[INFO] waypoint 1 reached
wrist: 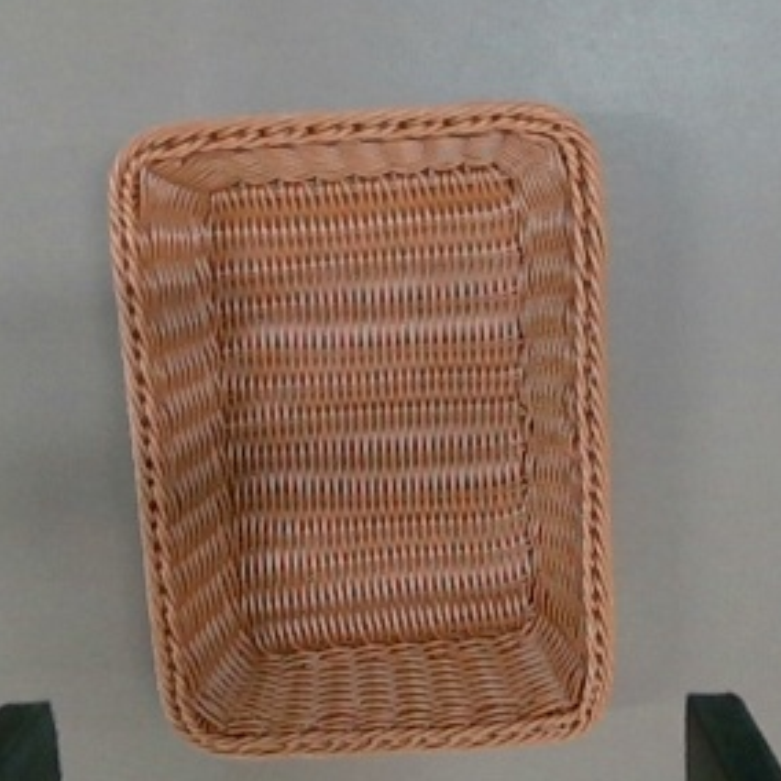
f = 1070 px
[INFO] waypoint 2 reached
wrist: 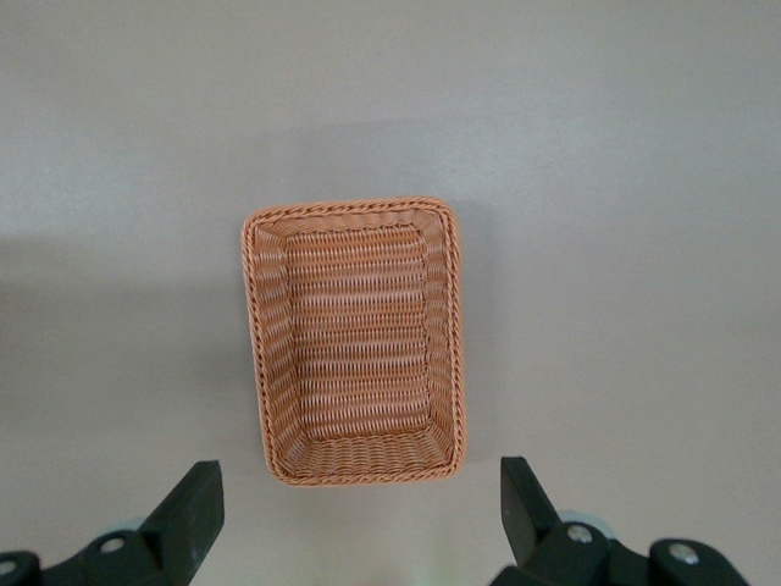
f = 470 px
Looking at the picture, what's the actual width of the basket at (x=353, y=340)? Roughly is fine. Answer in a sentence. I'd say 24 cm.
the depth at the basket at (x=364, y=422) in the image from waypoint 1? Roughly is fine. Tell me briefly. About 60 cm from the camera.
